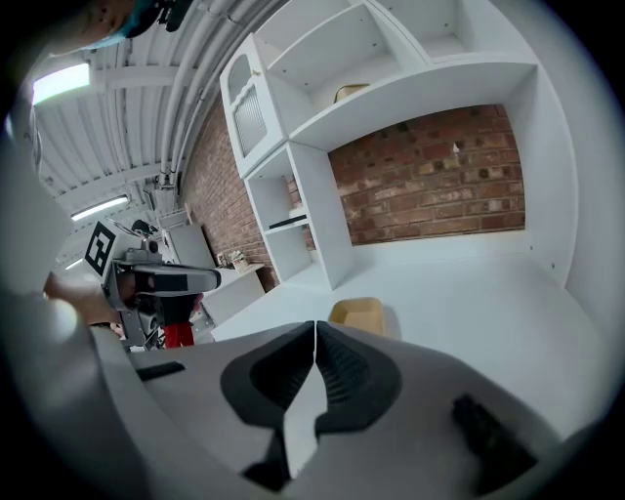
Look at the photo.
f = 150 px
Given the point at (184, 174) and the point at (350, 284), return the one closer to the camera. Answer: The nearer one is the point at (350, 284).
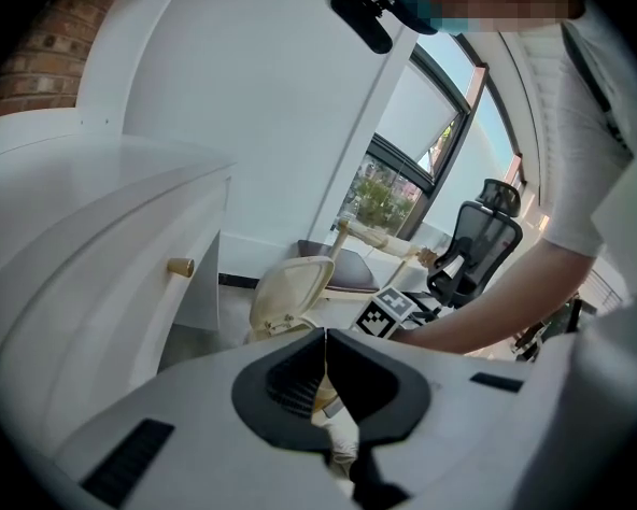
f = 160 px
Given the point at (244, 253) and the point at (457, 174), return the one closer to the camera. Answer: The nearer one is the point at (244, 253).
